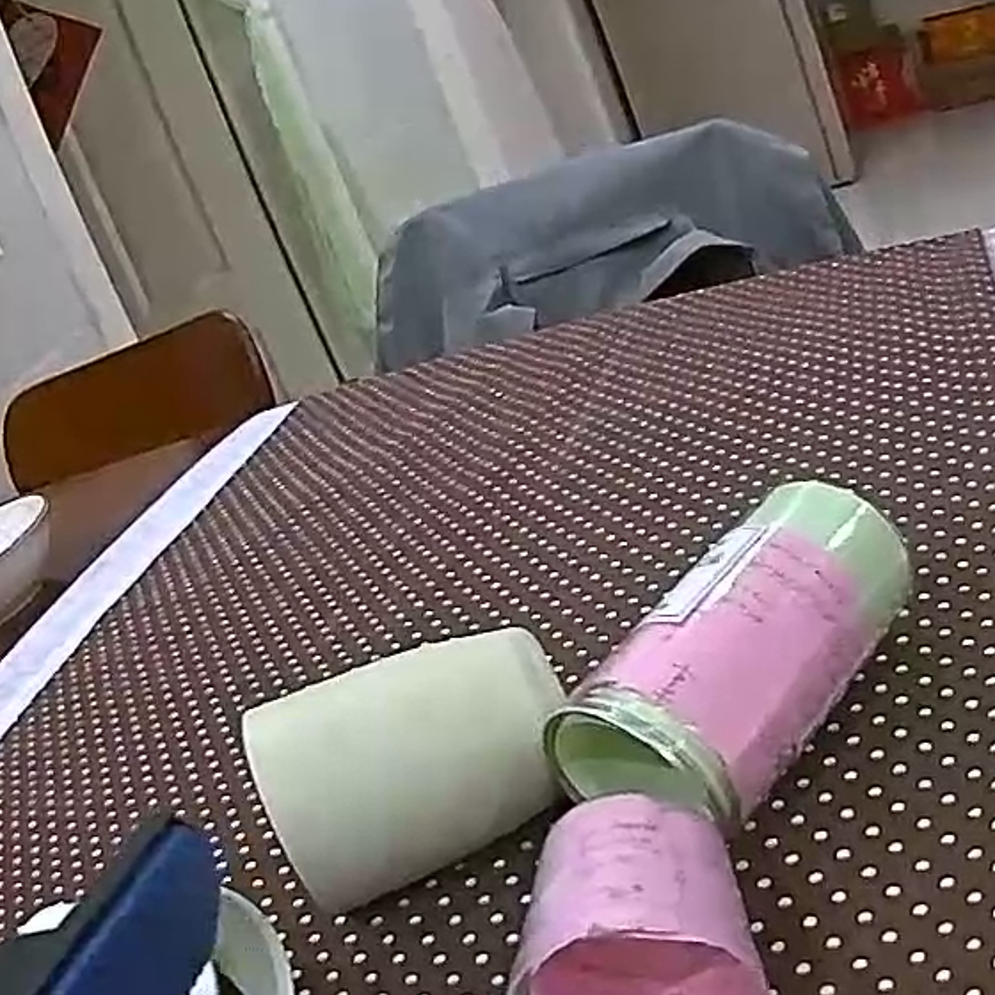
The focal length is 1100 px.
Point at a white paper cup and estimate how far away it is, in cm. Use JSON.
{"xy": [384, 770], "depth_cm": 34.1}
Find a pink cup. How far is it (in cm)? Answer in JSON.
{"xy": [642, 994], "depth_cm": 26.6}
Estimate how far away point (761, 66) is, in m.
3.733
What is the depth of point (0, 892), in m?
0.438
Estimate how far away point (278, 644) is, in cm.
57.1
